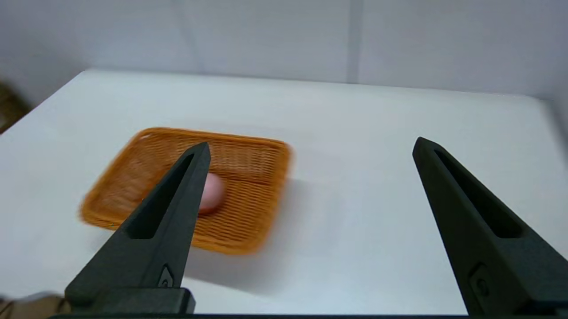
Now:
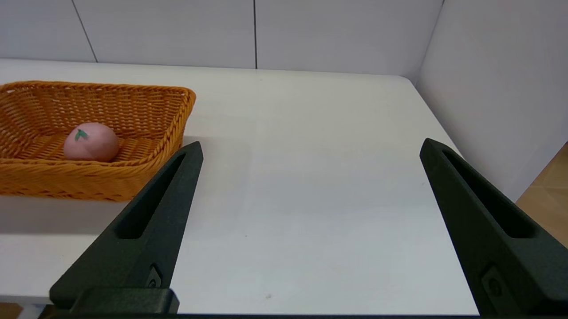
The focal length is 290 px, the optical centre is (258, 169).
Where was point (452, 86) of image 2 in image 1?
out of view
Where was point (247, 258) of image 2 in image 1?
out of view
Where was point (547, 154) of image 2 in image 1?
out of view
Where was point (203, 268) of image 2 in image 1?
out of view
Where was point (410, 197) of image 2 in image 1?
out of view
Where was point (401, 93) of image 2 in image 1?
out of view
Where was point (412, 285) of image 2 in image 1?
out of view
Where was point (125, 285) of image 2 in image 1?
on the gripper
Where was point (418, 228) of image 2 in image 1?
out of view
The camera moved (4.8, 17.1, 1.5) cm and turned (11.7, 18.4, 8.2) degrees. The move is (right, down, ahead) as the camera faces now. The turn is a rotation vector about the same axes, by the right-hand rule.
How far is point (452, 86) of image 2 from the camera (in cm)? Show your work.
In image 1: out of view, so can't triangulate
Depth: about 51.4 cm
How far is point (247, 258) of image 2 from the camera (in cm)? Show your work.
In image 1: out of view, so can't triangulate
Depth: about 31.0 cm
